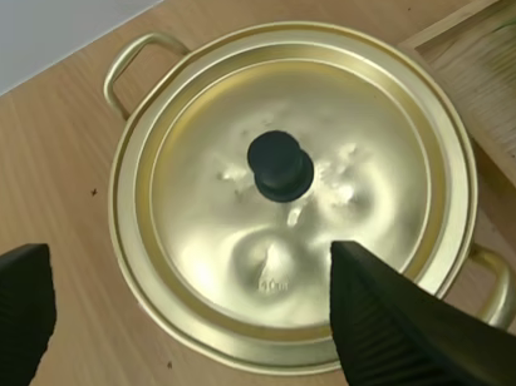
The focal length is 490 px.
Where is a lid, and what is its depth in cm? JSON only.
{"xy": [290, 139], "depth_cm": 20.5}
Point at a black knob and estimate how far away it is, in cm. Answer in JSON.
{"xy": [281, 167], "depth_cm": 20.1}
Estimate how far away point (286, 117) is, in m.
0.238
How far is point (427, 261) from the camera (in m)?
0.202
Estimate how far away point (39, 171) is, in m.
0.343
